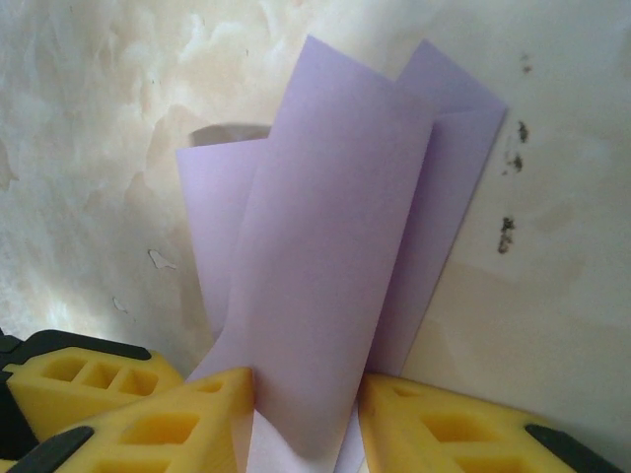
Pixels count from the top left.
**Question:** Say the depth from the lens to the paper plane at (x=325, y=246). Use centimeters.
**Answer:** 7.6 cm.

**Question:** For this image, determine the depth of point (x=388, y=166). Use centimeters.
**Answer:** Estimated at 6.7 cm.

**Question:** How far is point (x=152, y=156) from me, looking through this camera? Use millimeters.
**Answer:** Depth: 121 mm.

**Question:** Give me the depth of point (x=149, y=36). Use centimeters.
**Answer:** Roughly 10.5 cm.

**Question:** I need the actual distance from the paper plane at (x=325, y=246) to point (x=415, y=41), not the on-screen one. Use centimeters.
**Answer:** My estimate is 3.9 cm.

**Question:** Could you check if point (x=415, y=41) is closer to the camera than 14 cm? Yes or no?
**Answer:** yes

